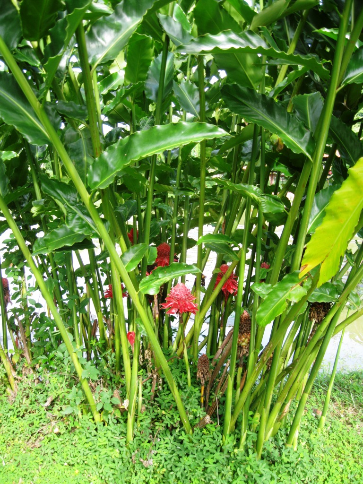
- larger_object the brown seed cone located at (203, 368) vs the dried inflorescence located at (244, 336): the dried inflorescence
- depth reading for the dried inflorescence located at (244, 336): 6.2 feet
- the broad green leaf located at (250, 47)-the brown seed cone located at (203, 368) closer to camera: the broad green leaf
